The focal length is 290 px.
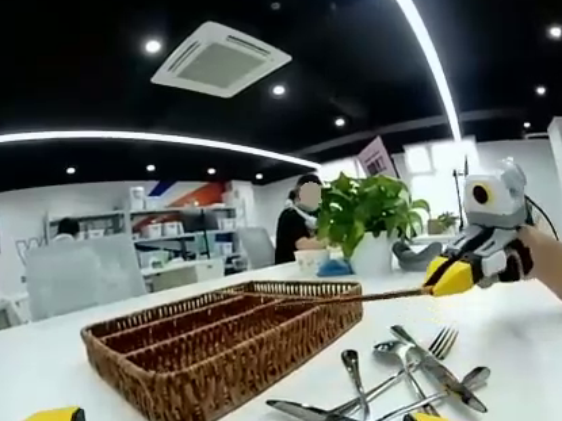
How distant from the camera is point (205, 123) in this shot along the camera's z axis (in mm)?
3690

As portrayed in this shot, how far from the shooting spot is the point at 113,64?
79.62 inches

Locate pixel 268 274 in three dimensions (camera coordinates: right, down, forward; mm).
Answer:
(-44, 234, 1040)

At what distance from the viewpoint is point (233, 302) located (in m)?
0.414

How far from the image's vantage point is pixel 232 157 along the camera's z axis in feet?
17.560

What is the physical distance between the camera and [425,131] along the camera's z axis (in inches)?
160.58

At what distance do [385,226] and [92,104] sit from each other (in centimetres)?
310.6

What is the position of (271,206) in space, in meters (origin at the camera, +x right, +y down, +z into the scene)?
(-0.185, -0.080, 5.705)

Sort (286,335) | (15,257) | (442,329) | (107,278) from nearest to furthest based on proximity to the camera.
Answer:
(286,335)
(442,329)
(107,278)
(15,257)

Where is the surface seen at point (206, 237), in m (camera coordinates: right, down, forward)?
(-1.096, 0.386, 4.134)

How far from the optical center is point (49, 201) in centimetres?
362.5

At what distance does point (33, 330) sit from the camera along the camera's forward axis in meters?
0.450

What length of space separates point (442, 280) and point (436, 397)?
4.71 inches

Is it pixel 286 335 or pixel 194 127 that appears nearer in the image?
pixel 286 335

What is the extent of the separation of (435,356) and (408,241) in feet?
2.181

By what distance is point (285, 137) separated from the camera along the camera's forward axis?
453.3 centimetres

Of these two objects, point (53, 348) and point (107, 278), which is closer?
point (53, 348)

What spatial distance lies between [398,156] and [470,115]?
57.82 inches

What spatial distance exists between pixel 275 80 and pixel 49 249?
9.095ft

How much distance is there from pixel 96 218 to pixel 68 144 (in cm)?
152.2

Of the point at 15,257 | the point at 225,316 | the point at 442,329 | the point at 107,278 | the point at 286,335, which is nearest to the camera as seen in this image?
the point at 286,335

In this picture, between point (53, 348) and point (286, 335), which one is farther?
point (53, 348)

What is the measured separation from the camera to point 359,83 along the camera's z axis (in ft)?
10.101
